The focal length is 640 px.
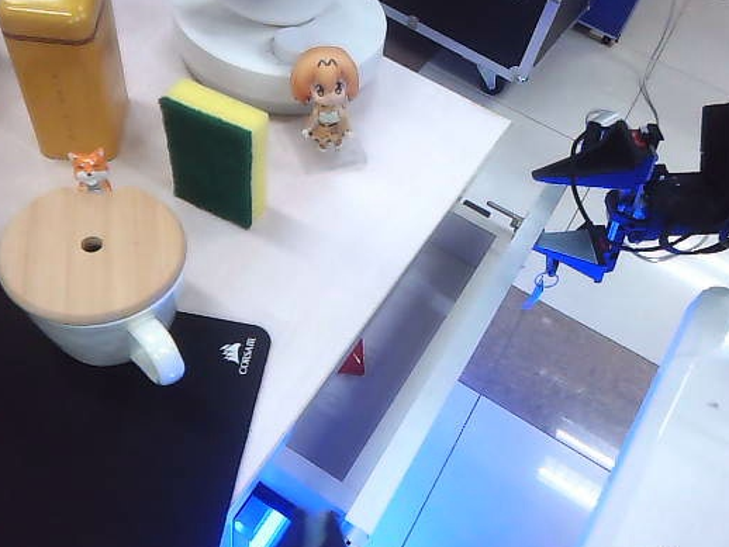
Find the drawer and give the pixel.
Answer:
(407,349)

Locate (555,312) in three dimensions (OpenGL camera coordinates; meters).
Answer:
(0.427, -0.088, -1.423)

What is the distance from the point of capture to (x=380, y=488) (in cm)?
43.6

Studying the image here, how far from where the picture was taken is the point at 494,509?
1.15 meters

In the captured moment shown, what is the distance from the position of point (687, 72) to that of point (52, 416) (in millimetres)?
2205

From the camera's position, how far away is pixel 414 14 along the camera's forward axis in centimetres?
180.2

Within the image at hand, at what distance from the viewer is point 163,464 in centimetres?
40.0

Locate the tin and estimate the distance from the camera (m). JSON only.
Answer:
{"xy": [61, 54], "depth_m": 0.456}

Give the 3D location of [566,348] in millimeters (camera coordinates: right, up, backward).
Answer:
(435, -161, -1373)

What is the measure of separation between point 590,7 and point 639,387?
1262 mm

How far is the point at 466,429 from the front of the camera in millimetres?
1232

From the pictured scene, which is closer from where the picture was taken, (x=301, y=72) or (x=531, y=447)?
(x=301, y=72)

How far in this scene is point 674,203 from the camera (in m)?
0.54

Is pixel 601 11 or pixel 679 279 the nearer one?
pixel 679 279

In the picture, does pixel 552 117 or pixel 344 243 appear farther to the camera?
pixel 552 117

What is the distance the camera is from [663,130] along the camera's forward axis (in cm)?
186.6

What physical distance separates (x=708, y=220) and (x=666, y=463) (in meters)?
0.21

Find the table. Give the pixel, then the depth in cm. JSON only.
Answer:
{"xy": [379, 194], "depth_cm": 56.6}

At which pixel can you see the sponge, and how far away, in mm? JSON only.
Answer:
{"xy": [214, 151], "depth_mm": 469}

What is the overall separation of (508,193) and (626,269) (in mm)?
340

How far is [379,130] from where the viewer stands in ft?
2.02
